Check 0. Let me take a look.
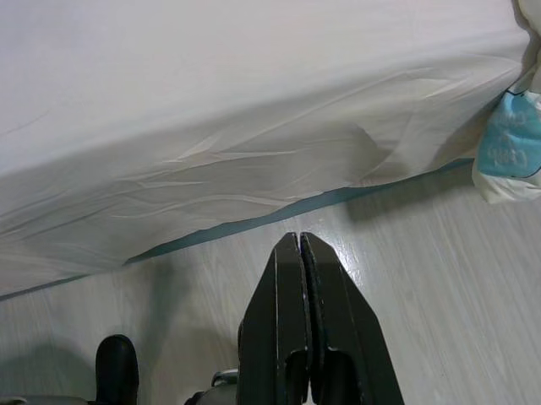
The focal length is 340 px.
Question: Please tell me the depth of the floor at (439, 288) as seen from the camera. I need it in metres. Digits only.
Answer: 0.656

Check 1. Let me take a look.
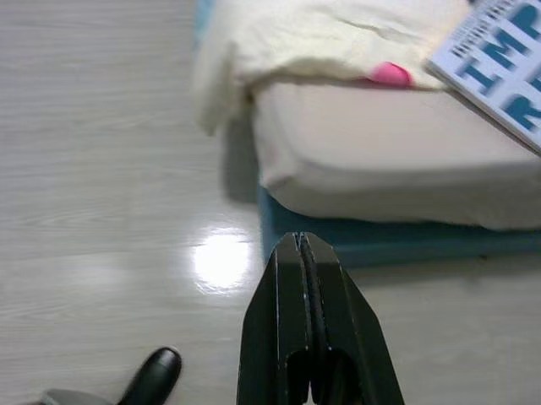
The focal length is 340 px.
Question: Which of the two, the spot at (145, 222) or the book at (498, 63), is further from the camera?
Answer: spot at (145, 222)

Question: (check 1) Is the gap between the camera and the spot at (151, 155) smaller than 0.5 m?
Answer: no

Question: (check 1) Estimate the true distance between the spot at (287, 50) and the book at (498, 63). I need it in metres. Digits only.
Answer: 0.220

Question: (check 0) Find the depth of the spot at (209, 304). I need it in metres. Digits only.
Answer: 0.643

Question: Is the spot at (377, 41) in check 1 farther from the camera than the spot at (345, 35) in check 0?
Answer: yes

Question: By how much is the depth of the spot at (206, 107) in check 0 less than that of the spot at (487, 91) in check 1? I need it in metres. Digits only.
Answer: 0.094

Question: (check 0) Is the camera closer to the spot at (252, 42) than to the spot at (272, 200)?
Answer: yes

